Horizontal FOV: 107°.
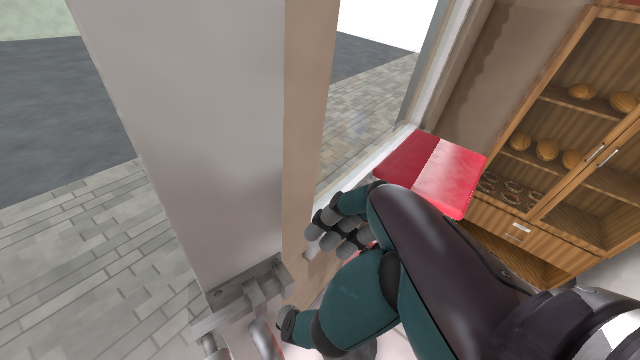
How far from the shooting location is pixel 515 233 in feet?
5.598

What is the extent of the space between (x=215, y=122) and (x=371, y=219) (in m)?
0.095

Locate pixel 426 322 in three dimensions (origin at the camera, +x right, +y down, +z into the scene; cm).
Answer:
(3.1, 4.1, 7.0)

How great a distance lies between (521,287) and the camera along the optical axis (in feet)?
0.241

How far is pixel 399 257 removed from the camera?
0.298ft

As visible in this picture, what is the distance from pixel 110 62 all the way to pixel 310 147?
1.585ft

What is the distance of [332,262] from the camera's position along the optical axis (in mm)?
1398

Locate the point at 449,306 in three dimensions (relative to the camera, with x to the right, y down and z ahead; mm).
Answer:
(36, 35, 68)

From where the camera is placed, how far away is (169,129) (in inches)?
4.58

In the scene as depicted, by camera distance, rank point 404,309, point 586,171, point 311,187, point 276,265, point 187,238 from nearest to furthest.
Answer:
point 404,309 → point 187,238 → point 276,265 → point 311,187 → point 586,171

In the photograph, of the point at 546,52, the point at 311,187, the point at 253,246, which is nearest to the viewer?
the point at 253,246

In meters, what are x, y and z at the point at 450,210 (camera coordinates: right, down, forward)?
(0.252, 0.059, 0.469)

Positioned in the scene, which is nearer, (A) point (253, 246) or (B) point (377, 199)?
(B) point (377, 199)

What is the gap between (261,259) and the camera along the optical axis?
9.40 inches

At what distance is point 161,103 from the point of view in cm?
10.8

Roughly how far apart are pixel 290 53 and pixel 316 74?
0.086 meters

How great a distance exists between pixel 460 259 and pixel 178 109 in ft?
0.429

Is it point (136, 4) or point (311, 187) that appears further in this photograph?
point (311, 187)

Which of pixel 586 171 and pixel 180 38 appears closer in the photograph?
pixel 180 38

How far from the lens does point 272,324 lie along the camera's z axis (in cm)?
37.1

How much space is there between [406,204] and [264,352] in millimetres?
288

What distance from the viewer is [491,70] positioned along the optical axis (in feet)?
5.580

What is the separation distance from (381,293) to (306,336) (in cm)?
5.6
